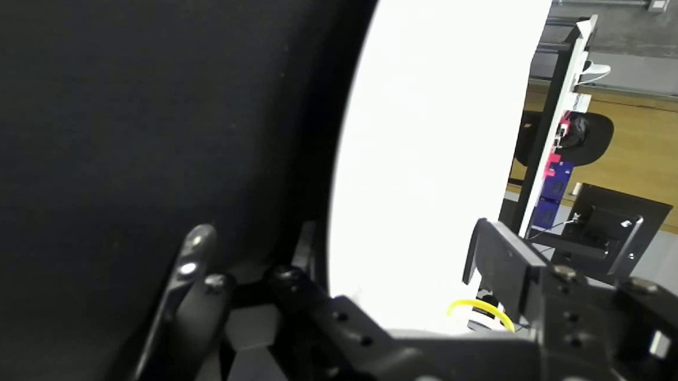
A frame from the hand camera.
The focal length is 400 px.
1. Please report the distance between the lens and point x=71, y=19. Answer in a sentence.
The distance between the camera and point x=71, y=19 comes out to 7.2 centimeters.
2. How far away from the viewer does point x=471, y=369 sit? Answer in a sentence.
The z-distance from the camera to point x=471, y=369 is 8.2 centimeters.
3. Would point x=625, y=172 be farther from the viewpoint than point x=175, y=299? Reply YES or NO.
YES
